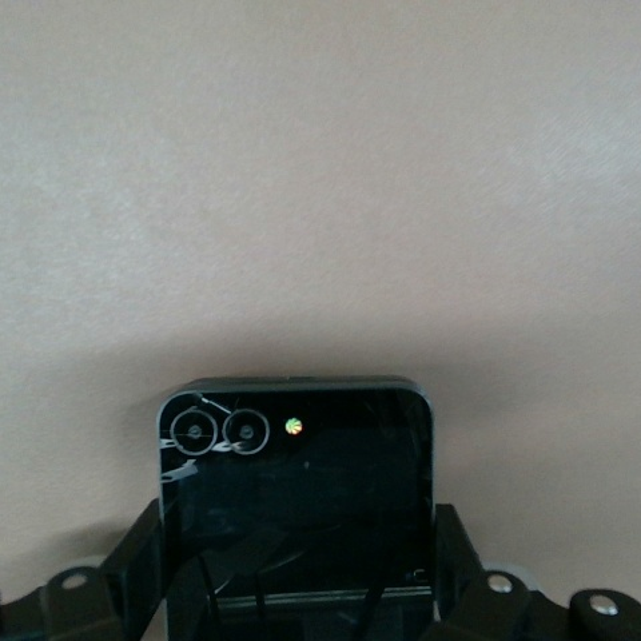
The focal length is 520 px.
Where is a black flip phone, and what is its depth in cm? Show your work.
Position in the image: (299, 508)
Opposite edges: (161, 510), (432, 508)
Size in the image = sqrt((432 - 161)^2 + (510 - 508)^2) = 271 px
Actual size: about 7.2 cm
Depth = focal length * actual size / size in the image = 520 * 7.2 / 271 = 13.8 cm
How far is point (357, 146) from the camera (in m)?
0.157
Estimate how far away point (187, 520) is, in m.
0.133
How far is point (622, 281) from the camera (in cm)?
17.9
